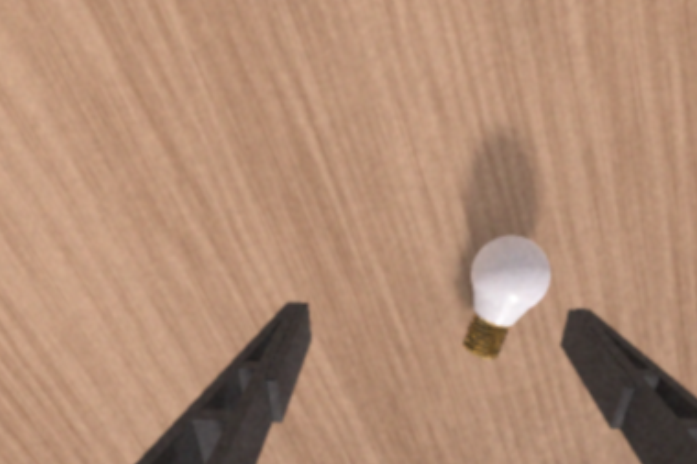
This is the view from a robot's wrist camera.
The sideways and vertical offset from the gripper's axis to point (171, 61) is 81 mm left and 60 mm up.
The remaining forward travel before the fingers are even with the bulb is 27 mm.
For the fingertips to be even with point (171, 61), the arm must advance 60 mm.
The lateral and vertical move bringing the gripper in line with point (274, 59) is 49 mm left and 60 mm up.
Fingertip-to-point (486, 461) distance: 107 mm.
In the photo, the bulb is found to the right of the gripper.
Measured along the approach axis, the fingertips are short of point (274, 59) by 60 mm.
